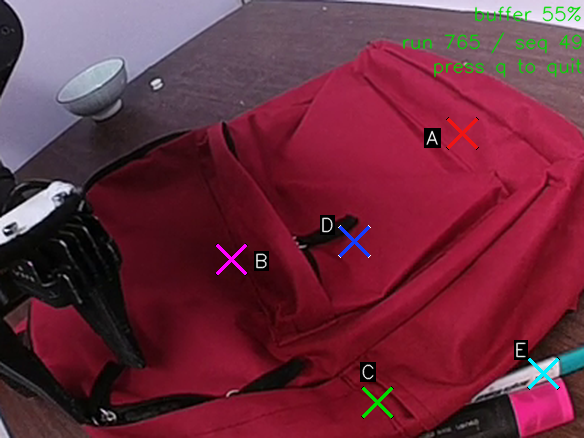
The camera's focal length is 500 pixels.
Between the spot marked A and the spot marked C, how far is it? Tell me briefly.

I get 20.9 cm.

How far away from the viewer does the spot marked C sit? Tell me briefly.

It's roughly 24.2 cm from the lens.

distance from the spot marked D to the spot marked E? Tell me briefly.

It's about 14.7 cm.

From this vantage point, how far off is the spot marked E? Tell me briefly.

Estimated at 24.8 cm.

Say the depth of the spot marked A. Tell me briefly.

Estimated at 35.1 cm.

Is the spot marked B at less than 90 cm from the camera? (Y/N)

Y

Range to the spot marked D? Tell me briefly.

I'd say 32.4 cm.

